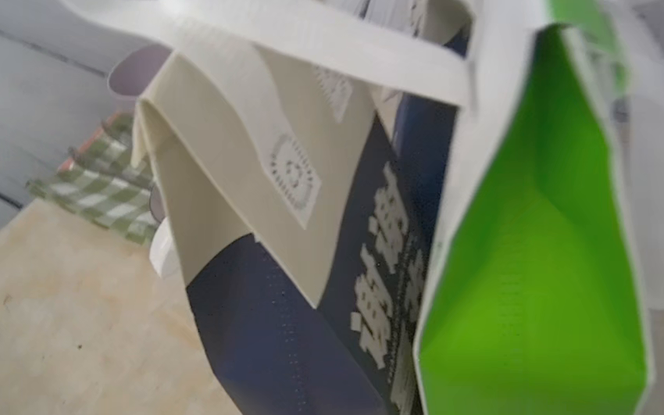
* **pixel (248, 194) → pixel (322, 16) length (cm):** 5.7
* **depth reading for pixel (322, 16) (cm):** 16.5
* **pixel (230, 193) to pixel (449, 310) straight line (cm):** 11.2
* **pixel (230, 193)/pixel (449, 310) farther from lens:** pixel (449, 310)
